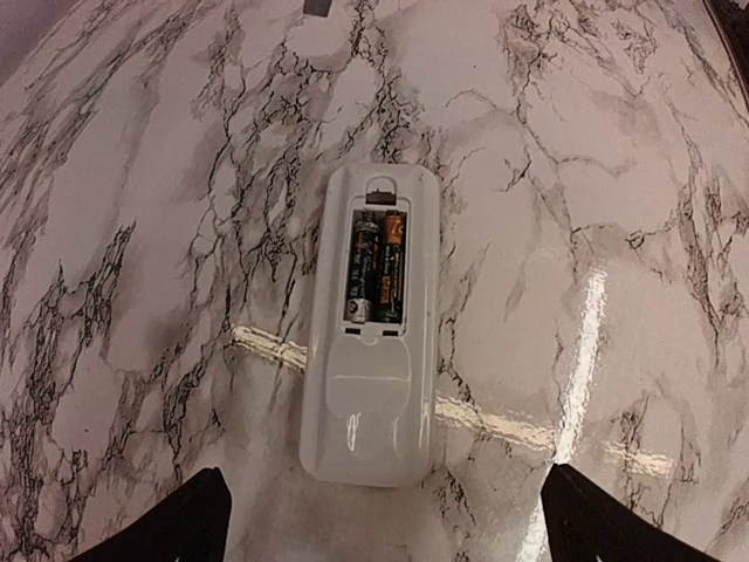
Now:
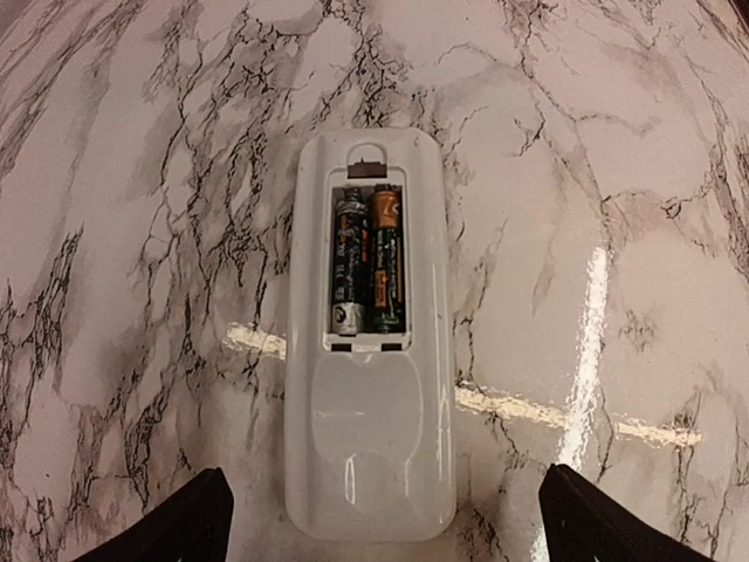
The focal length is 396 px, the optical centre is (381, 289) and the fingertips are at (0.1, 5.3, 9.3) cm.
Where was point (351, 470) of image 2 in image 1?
[353, 424]
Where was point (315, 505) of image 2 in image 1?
[322, 451]
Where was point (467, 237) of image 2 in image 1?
[456, 255]
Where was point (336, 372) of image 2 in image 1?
[347, 349]
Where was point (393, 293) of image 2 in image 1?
[395, 293]
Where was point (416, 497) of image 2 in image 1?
[401, 448]
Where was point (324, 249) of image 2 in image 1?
[344, 257]
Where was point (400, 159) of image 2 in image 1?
[407, 191]
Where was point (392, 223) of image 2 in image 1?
[397, 240]
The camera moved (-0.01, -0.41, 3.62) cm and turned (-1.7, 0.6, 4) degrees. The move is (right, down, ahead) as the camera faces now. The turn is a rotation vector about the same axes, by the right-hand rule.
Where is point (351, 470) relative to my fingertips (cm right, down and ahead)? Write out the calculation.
In image 1: (353, 424)
Lens distortion: too large to triangulate
Estimated depth ≈ 9.6 cm
Right of the camera ≈ -0.8 cm
Down from the camera ≈ 4.7 cm
Offset = (right, down, depth) − fingertips = (-0.8, 4.7, 9.6) − (0.1, 5.3, 9.3) = (-0.9, -0.6, 0.3) cm
If I closed now, would that point be between the fingertips? yes
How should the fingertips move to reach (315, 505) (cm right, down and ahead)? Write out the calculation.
In image 1: (322, 451)
Lens distortion: too large to triangulate
Estimated depth ≈ 9.5 cm
Right of the camera ≈ -1.8 cm
Down from the camera ≈ 5.8 cm
Offset = (right, down, depth) − fingertips = (-1.8, 5.8, 9.5) − (0.1, 5.3, 9.3) = (-1.9, 0.5, 0.2) cm
If I closed now, would that point be between the fingertips? yes
